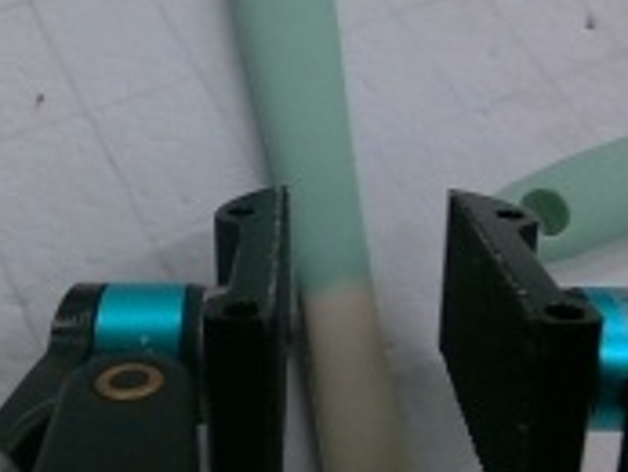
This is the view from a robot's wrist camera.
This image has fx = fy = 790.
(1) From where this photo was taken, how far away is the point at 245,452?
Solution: Around 7 centimeters.
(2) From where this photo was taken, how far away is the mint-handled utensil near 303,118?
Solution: Around 11 centimeters.
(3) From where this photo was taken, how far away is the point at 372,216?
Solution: Around 11 centimeters.
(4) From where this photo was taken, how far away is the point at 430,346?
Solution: Around 10 centimeters.
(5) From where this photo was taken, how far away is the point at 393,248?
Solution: Around 11 centimeters.
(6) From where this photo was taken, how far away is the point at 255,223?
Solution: Around 9 centimeters.
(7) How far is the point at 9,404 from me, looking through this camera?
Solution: Around 7 centimeters.
